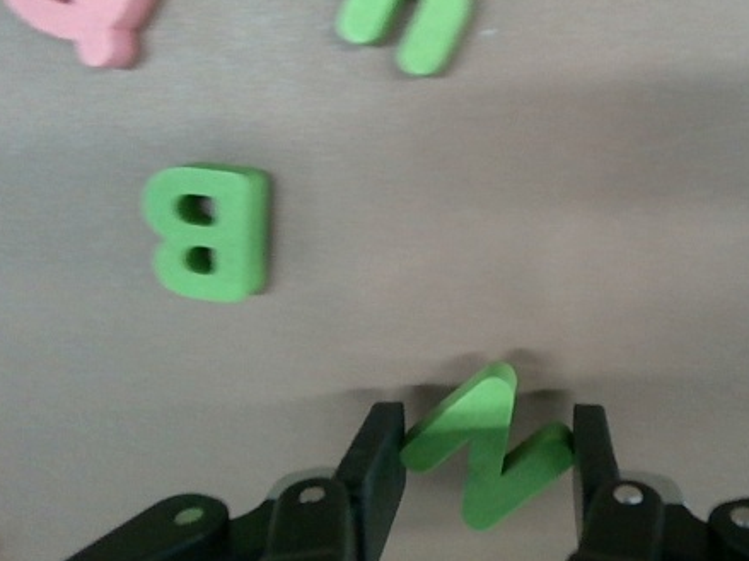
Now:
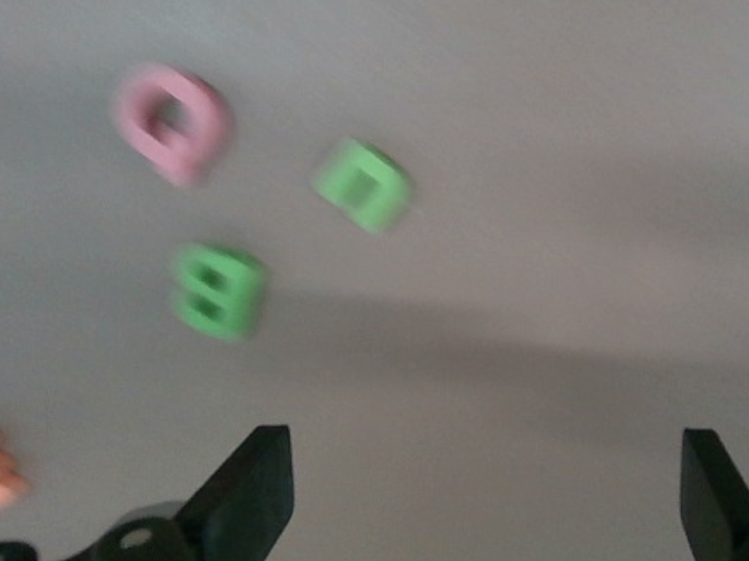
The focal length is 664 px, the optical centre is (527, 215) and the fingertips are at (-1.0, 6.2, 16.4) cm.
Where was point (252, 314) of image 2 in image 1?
[263, 249]
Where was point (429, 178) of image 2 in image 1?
out of view
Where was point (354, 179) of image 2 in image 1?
out of view
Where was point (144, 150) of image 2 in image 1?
[39, 19]
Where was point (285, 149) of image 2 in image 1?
out of view
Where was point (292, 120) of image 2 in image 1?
out of view
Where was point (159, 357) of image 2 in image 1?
[142, 352]
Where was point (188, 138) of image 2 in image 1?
out of view
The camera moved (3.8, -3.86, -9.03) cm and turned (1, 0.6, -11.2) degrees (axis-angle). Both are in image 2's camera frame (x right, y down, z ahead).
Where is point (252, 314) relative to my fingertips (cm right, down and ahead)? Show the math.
In image 1: (263, 249)
Lens distortion: small
With the camera's turn undone = (263, 249) rotated by (-1, -0.6, 11.2) degrees = (252, 208)
Shift in y = 208 − 314 = -106 px
Pixels from centre = 208 − 215 = -7 px
Depth = (focal length × move down − pixels from centre × move ahead) / shift = (664 × (-3.86) − (-7) × (-9.03)) / (-106) = (-2563.04 − 63.21) / (-106) = -2626.25 / (-106) = 24.8 cm
Right of the camera = (x − centre x) × depth / focal length = (252 − 527) × 24.8 / 664 = -10.3 cm
Down from the camera = (y − centre y) × depth / focal length = (314 − 215) × 24.8 / 664 = 3.7 cm
From the fingertips = (right, down, depth) − fingertips = (-10.3, 3.7, 24.8) − (-1.0, 6.2, 16.4) = (-9.3, -2.5, 8.4) cm
Between the fingers? no
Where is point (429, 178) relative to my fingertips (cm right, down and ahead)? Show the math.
In image 1: out of view, so can't triangulate
Depth ≈ 24.0 cm
Right of the camera = (x − centre x) × depth / focal length = (429 − 527) × 24.0 / 664 = -3.5 cm
Down from the camera = (y − centre y) × depth / focal length = (178 − 215) × 24.0 / 664 = -1.3 cm
From the fingertips = (right, down, depth) − fingertips = (-3.5, -1.3, 24.0) − (-1.0, 6.2, 16.4) = (-2.5, -7.5, 7.6) cm
Between the fingers? no
